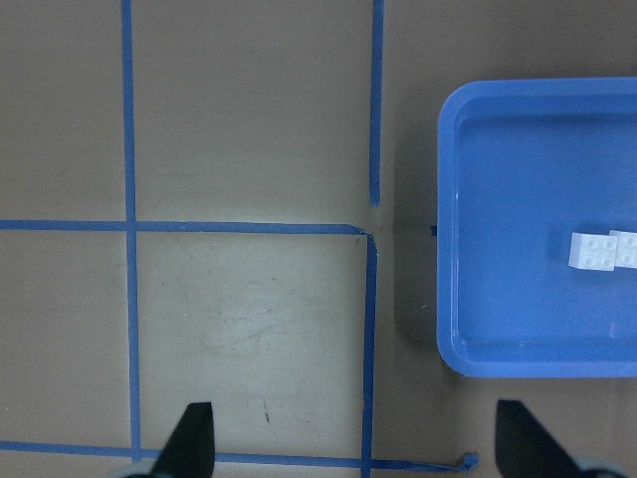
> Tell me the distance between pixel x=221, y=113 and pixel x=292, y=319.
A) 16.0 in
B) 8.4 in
B) 8.4 in
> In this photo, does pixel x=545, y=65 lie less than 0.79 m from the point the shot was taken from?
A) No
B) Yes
B) Yes
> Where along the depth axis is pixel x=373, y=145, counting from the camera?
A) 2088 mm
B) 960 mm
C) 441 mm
C) 441 mm
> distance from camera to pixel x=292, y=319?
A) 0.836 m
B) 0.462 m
B) 0.462 m
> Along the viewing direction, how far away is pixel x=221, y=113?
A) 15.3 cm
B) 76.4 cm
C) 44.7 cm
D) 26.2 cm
C) 44.7 cm
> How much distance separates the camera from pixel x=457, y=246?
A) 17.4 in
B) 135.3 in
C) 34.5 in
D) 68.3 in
A) 17.4 in
